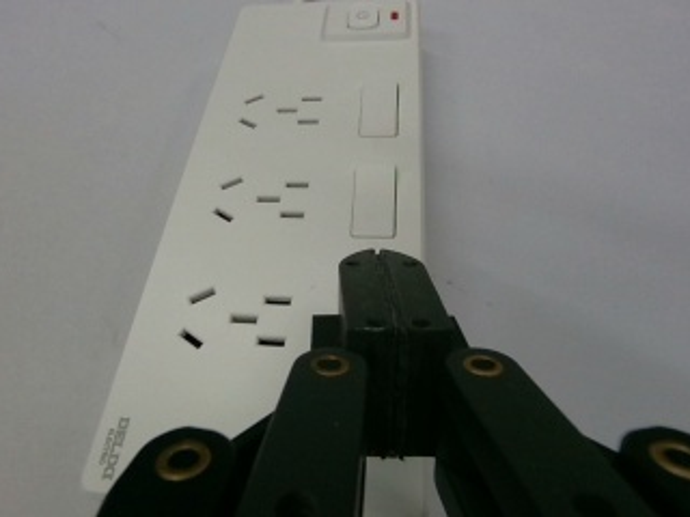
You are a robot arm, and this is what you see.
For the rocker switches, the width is 14mm.
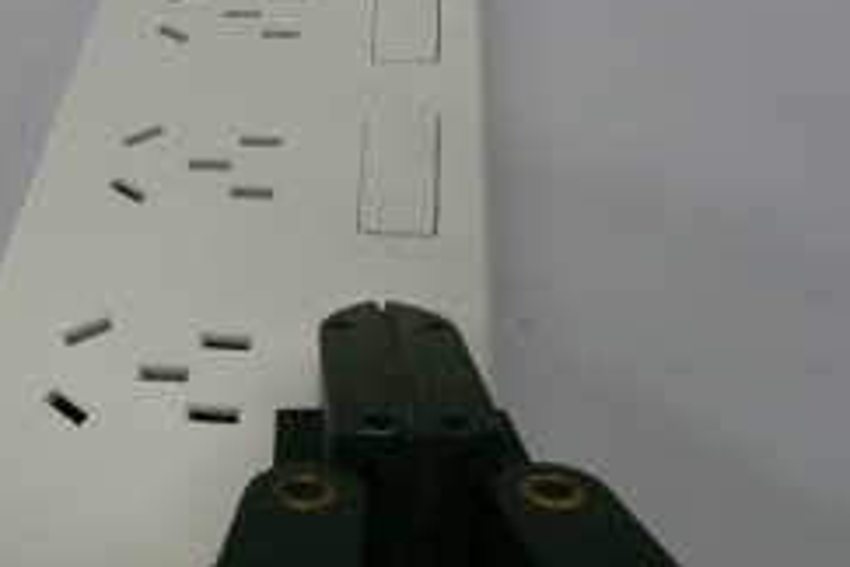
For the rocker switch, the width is 14mm.
